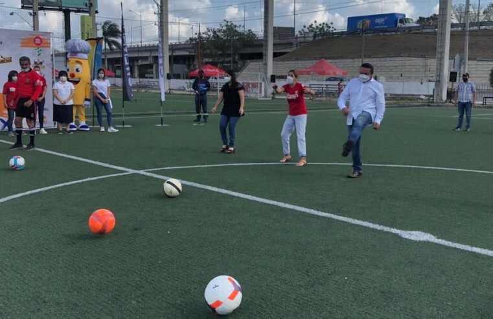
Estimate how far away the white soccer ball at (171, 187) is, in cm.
684.4
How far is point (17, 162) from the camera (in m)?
8.781
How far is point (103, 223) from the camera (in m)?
5.191
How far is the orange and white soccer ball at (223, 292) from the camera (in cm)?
346.3
